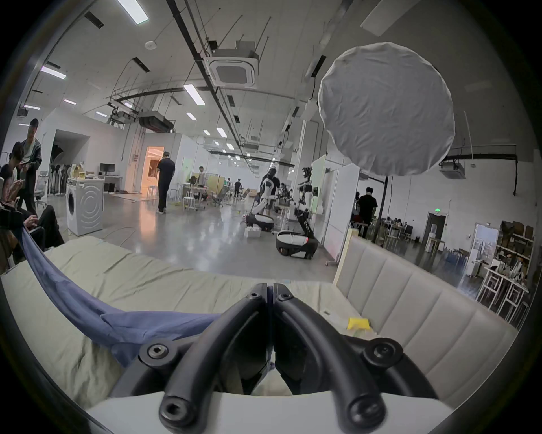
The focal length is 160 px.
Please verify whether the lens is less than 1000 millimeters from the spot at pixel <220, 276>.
yes
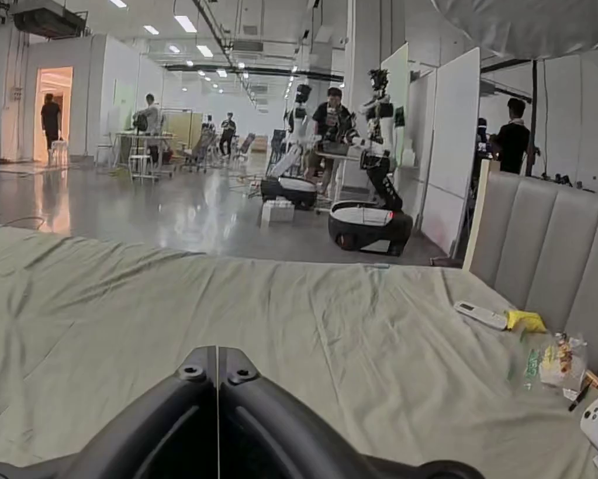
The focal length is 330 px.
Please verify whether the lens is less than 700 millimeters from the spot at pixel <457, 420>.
yes
